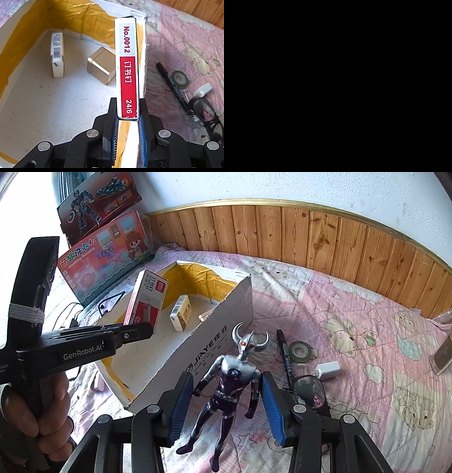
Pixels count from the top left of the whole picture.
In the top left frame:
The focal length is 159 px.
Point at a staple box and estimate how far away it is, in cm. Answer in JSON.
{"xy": [128, 69], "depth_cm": 10.0}
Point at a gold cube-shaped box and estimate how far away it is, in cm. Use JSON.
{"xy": [102, 65], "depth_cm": 28.7}
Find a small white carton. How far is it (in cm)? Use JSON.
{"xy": [57, 54], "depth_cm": 26.4}
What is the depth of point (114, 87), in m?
0.315
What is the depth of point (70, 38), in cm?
36.3
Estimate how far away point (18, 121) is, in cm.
21.8
